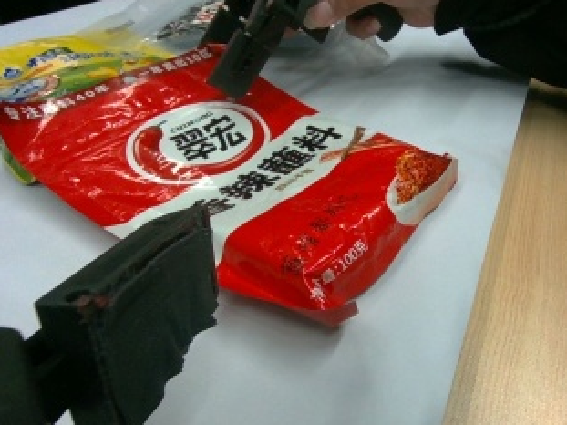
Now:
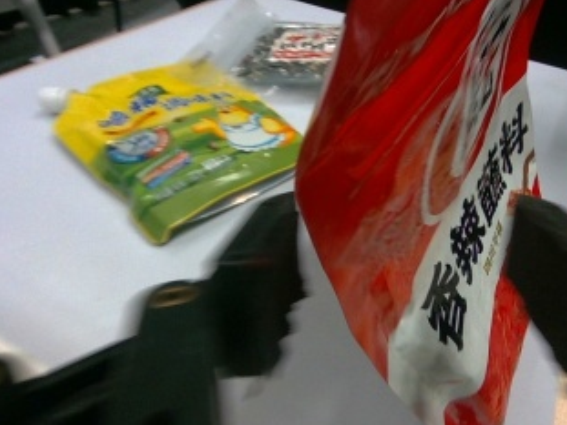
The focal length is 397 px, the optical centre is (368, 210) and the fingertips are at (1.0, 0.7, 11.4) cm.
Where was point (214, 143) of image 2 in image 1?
[103, 82]
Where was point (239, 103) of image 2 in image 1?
[150, 57]
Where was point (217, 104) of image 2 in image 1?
[125, 58]
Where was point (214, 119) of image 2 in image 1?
[115, 68]
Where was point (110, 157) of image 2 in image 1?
out of view
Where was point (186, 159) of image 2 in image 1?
[66, 95]
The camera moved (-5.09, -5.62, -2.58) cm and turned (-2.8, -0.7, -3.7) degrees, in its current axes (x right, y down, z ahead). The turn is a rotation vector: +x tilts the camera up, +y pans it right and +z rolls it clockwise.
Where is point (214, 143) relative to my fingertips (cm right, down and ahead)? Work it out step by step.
Same point in image 1: (103, 82)
Lens distortion: small
With the camera's turn undone = (103, 82) rotated by (2.8, 0.7, 3.7) degrees = (115, 44)
Parallax in x = 115 − 214 = -99 px
Pixels from centre = 115 − 368 = -253 px
Depth = (focal length × move right − pixels from centre × move ahead) ÷ parallax = (397 × (-5.09) − (-253) × (-2.58)) ÷ (-99) = (-2020.73 − 652.74) ÷ (-99) = -2673.47 ÷ (-99) = 27.0 cm
Right of the camera = (x − centre x) × depth ÷ focal length = (214 − 368) × 27.0 ÷ 397 = -10.5 cm
Down from the camera = (y − centre y) × depth ÷ focal length = (143 − 210) × 27.0 ÷ 397 = -4.6 cm
Offset = (right, down, depth) − fingertips = (-10.5, -4.6, 27.0) − (1.0, 0.7, 11.4) = (-11.5, -5.3, 15.6) cm
Between the fingers? no
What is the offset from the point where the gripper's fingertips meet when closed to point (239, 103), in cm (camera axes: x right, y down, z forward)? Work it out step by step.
Same point in image 1: (150, 57)
Lens distortion: small
With the camera's turn undone = (150, 57) rotated by (2.8, 0.7, 3.7) degrees = (163, 21)
Parallax in y = 21 − 103 = -82 px
Pixels from centre = 21 − 210 = -189 px
Depth = (focal length × move down − pixels from centre × move ahead) ÷ parallax = (397 × (-5.62) − (-189) × (-2.58)) ÷ (-82) = (-2231.14 − 487.62) ÷ (-82) = -2718.76 ÷ (-82) = 33.2 cm
Right of the camera = (x − centre x) × depth ÷ focal length = (239 − 368) × 33.2 ÷ 397 = -10.8 cm
Down from the camera = (y − centre y) × depth ÷ focal length = (103 − 210) × 33.2 ÷ 397 = -8.9 cm
Offset = (right, down, depth) − fingertips = (-10.8, -8.9, 33.2) − (1.0, 0.7, 11.4) = (-11.8, -9.6, 21.8) cm
Between the fingers? no
